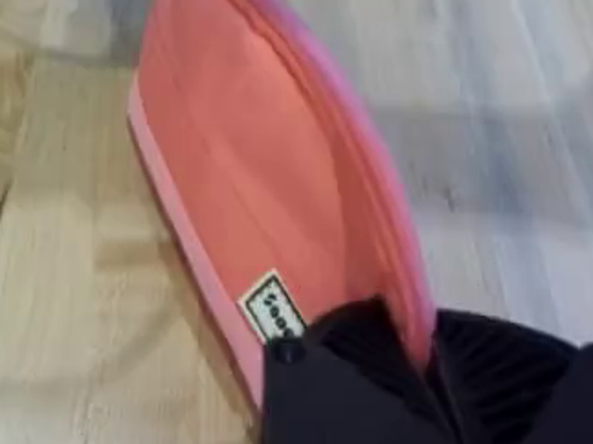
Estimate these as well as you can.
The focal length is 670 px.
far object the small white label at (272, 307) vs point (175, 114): point (175, 114)
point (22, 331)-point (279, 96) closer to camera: point (279, 96)
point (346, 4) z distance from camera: 39 cm
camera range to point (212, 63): 22 cm
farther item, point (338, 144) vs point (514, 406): point (338, 144)
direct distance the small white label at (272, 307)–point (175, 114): 8 cm
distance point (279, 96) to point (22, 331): 15 cm
